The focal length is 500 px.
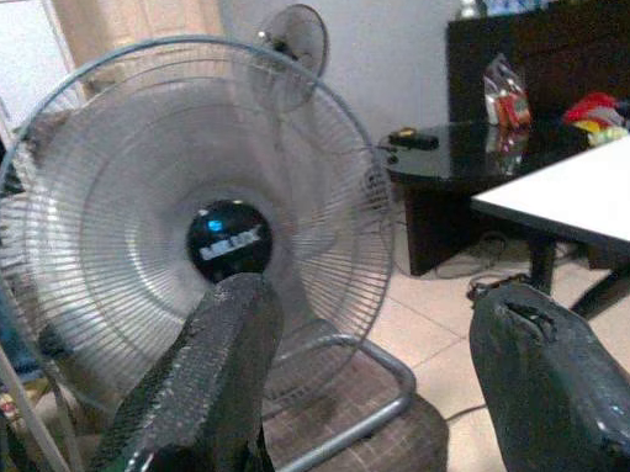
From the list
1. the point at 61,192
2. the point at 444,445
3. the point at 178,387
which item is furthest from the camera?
the point at 444,445

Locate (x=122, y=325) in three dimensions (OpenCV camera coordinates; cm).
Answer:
(-18.4, 8.6, 48.4)

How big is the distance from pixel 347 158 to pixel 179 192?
17.5 cm

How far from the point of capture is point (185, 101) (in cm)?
49.5

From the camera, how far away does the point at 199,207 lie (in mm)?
509

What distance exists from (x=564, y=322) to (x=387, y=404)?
2.222 ft

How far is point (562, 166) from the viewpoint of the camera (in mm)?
725

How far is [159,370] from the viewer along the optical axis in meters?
0.068

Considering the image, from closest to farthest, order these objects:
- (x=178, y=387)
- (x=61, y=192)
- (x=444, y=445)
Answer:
(x=178, y=387) → (x=61, y=192) → (x=444, y=445)

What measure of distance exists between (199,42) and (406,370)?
54.4cm

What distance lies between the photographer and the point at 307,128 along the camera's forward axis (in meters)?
0.527

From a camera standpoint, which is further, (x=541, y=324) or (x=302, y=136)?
(x=302, y=136)

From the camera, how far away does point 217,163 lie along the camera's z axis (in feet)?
1.676

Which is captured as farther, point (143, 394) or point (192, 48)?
point (192, 48)

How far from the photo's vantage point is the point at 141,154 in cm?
49.0

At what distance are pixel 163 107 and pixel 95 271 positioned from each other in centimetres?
16.8

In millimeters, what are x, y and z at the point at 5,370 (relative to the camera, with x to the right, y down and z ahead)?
(-487, 212, 799)

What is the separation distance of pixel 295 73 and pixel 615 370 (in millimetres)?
478

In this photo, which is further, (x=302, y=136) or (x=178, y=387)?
(x=302, y=136)

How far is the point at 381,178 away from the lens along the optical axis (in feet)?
1.789

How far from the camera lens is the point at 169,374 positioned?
6.5 centimetres

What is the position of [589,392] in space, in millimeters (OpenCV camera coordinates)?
(35, 20, 62)

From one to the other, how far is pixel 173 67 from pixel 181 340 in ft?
1.510
